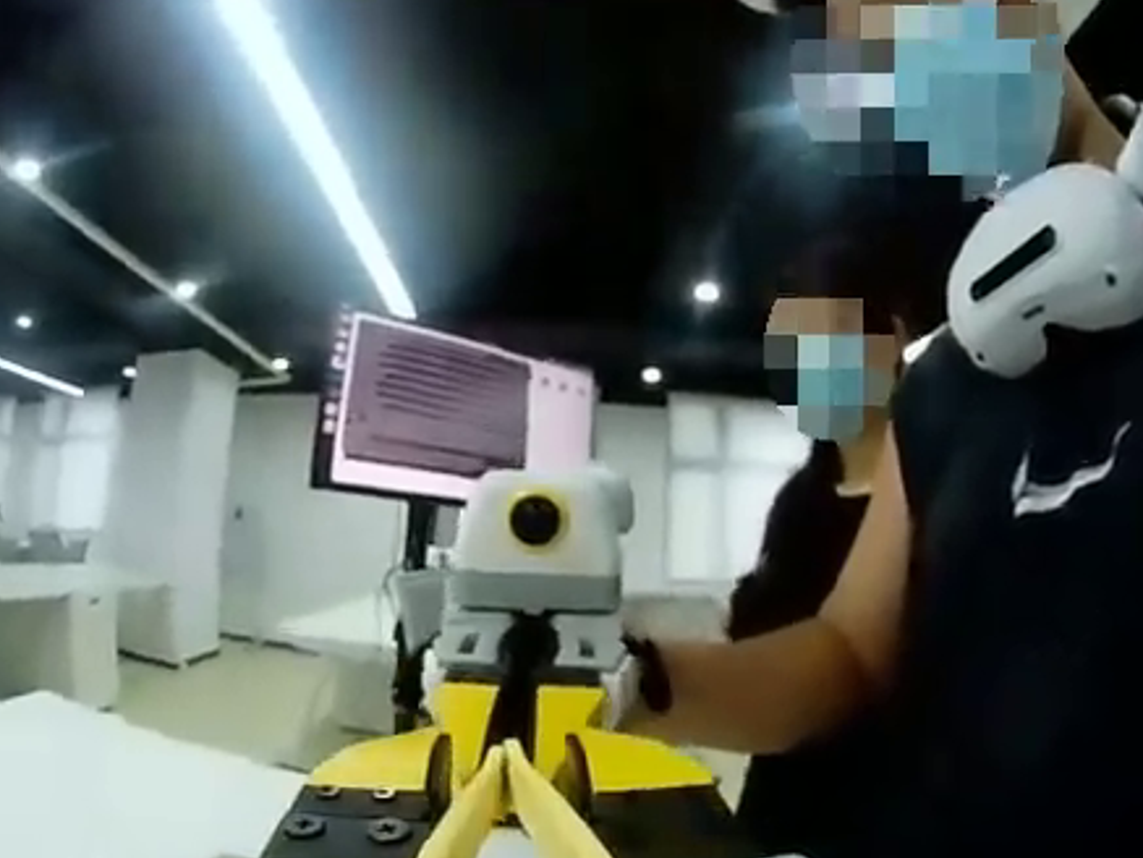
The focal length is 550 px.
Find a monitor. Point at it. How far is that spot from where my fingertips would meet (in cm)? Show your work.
Where the fingertips would meet: pixel (492, 710), depth ≈ 12.4 cm
Monitor: pixel (427, 411), depth ≈ 101.5 cm
Ahead = object depth - fingertip depth = 101.5 - 12.4 = 89.1 cm
Right of the fingertips ≈ -13.7 cm
Down from the fingertips ≈ -20.9 cm
Distance = √(ahead² + right² + down²) = √(89.1² + (-13.7)² + (-20.9)²) = 92.5 cm
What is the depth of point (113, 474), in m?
3.879
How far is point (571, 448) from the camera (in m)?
1.195
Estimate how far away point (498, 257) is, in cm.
321.8
